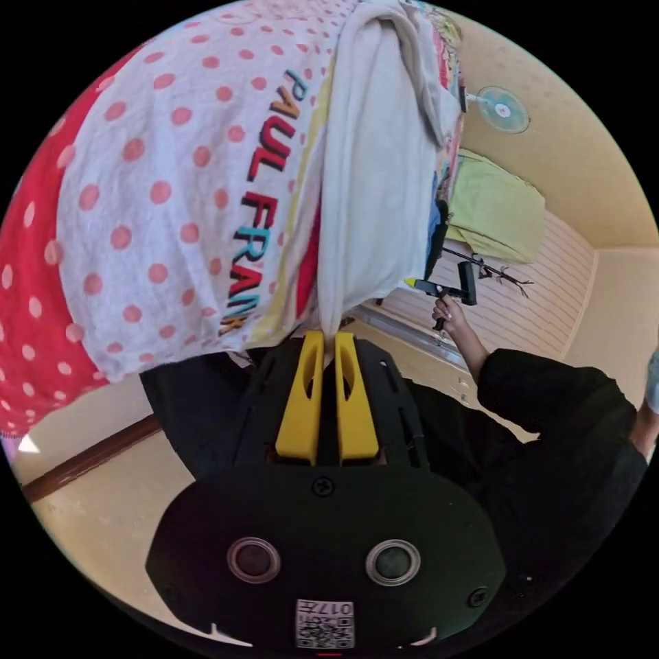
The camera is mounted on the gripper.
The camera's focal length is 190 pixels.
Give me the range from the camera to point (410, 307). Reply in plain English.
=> From the lens, point (410, 307) is about 223.9 cm away.
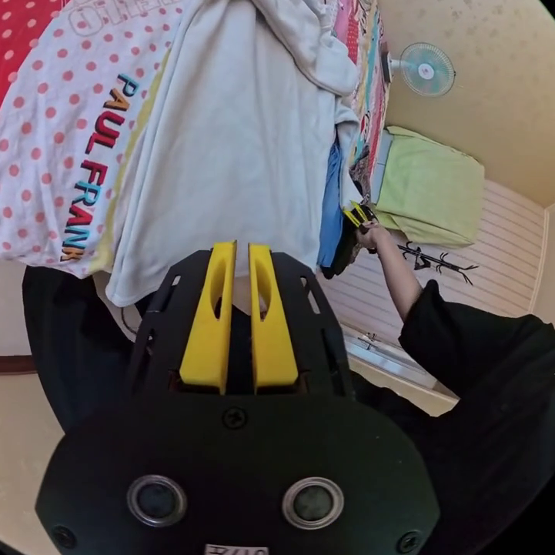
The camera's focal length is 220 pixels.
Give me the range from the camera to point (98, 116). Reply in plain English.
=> From the lens, point (98, 116) is about 8.6 cm away.
